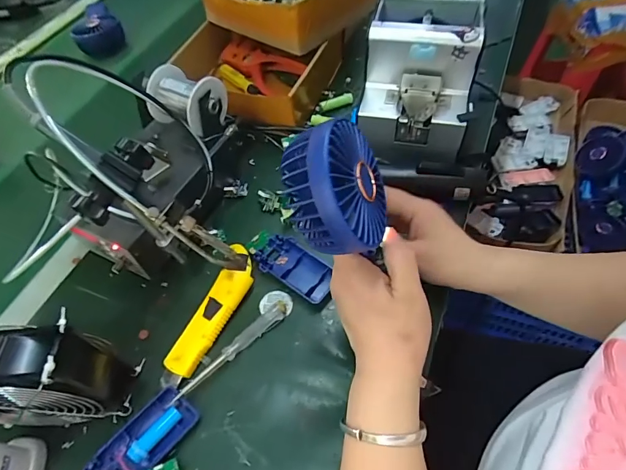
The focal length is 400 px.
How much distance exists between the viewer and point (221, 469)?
0.344m

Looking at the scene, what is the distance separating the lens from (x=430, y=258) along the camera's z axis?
37.2cm

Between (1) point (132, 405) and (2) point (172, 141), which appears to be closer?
(1) point (132, 405)

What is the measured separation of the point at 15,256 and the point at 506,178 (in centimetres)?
92.2

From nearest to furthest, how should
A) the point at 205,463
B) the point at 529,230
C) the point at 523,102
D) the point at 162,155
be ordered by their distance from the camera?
the point at 205,463
the point at 162,155
the point at 529,230
the point at 523,102

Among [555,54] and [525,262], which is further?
[555,54]

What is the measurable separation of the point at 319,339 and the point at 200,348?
0.116 m

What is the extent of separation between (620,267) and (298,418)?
32.8 centimetres

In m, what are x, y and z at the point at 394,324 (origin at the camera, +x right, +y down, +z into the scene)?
(0.058, 0.064, 0.288)

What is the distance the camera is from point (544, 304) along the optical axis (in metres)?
0.383

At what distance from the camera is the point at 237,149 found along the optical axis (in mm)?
561

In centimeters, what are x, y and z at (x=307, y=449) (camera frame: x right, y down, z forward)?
(-0.5, 18.3, 34.5)

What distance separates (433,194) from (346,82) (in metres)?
0.263

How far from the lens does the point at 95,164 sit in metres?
0.295

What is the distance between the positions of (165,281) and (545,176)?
799 millimetres

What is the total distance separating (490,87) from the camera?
1.968ft

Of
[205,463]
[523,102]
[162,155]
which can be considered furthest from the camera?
[523,102]

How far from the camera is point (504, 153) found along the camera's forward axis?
94.2cm

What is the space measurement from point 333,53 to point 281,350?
0.442 meters

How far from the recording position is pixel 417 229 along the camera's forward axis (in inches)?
14.89

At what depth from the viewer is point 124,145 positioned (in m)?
0.325

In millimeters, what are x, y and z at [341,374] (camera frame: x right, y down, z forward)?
(27, 133, 384)

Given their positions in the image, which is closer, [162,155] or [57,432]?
[57,432]
